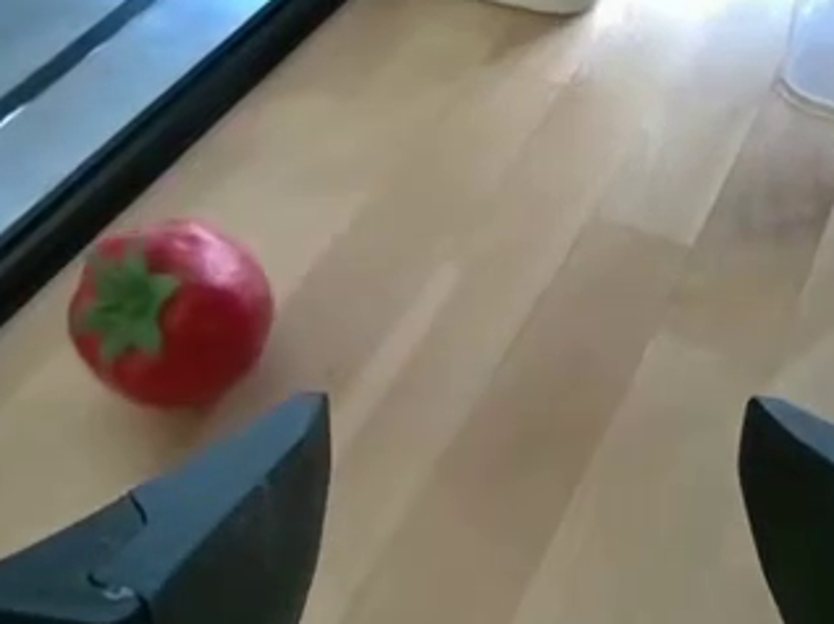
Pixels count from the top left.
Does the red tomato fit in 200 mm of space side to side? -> yes
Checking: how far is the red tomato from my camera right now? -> 292 mm from the camera.
